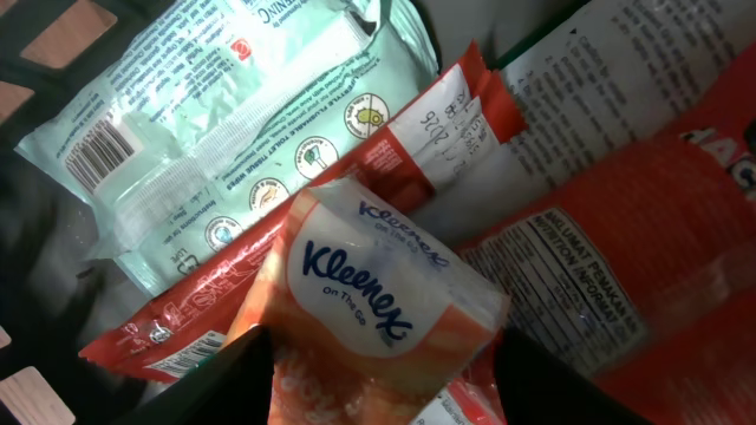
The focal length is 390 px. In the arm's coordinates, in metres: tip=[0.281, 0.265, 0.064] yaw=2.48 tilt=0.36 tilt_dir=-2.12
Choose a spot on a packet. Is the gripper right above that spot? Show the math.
Packet: pixel (382, 313)
Where the gripper would land: (377, 348)
Error right in the picture ~ 0.002 m
Error up in the picture ~ 0.014 m
Picture right, in the arm's axes = (cos(yaw), sin(yaw)) = (cos(2.48), sin(2.48)) = (-0.789, 0.614)
Picture up, in the arm's axes = (-sin(yaw), cos(yaw)) = (-0.614, -0.789)
Move = error right * picture right + error up * picture up = 0.002 * (-0.789, 0.614) + 0.014 * (-0.614, -0.789) = (-0.010, -0.010) m
New position = tip + move = (0.281, 0.265) + (-0.010, -0.010) = (0.271, 0.255) m
Distance to move = sqrt((-0.010)**2 + (-0.010)**2) = 0.014 m
Lined up (within 0.02 m)? 0.014 < 0.02, so yes
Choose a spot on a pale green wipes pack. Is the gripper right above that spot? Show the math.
Pale green wipes pack: pixel (154, 146)
Where the gripper would land: (377, 348)
Error right in the picture ~ -0.069 m
Error up in the picture ~ 0.051 m
Picture right, in the arm's axes = (cos(yaw), sin(yaw)) = (cos(2.48), sin(2.48)) = (-0.789, 0.614)
Picture up, in the arm's axes = (-sin(yaw), cos(yaw)) = (-0.614, -0.789)
Move = error right * picture right + error up * picture up = -0.069 * (-0.789, 0.614) + 0.051 * (-0.614, -0.789) = (0.023, -0.083) m
New position = tip + move = (0.281, 0.265) + (0.023, -0.083) = (0.304, 0.182) m
Distance to move = sqrt(0.023**2 + (-0.083)**2) = 0.086 m
Lined up (within 0.02 m)? 0.086 >= 0.02, so no
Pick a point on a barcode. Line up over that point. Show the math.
Barcode: pixel (103, 149)
Where the gripper would land: (377, 348)
Error right in the picture ~ -0.084 m
Error up in the picture ~ 0.050 m
Picture right, in the arm's axes = (cos(yaw), sin(yaw)) = (cos(2.48), sin(2.48)) = (-0.789, 0.614)
Picture up, in the arm's axes = (-sin(yaw), cos(yaw)) = (-0.614, -0.789)
Move = error right * picture right + error up * picture up = -0.084 * (-0.789, 0.614) + 0.050 * (-0.614, -0.789) = (0.036, -0.091) m
New position = tip + move = (0.281, 0.265) + (0.036, -0.091) = (0.317, 0.174) m
Distance to move = sqrt(0.036**2 + (-0.091)**2) = 0.098 m
Lined up to begin with (within 0.02 m)? 0.098 >= 0.02, so no
